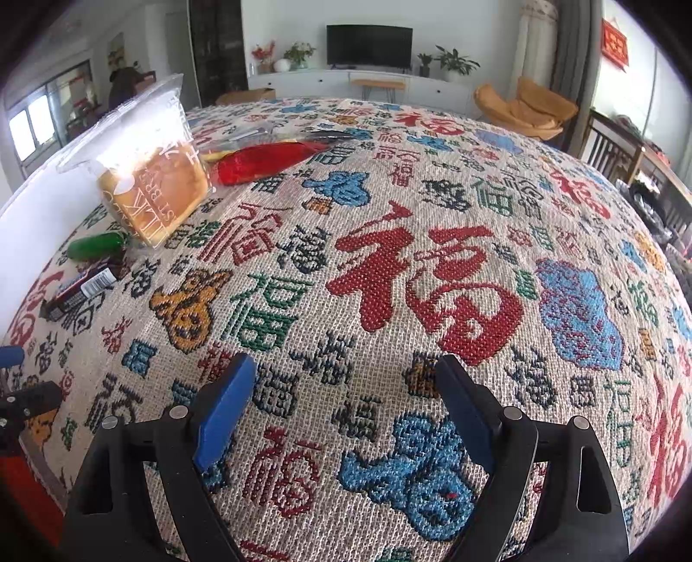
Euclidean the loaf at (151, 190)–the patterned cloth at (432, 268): 7.7 inches
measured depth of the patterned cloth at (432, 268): 6.2 inches
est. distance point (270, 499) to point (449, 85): 114.0 inches
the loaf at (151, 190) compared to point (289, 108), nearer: the loaf at (151, 190)
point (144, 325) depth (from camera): 5.0 inches
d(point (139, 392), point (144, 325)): 1.7 inches
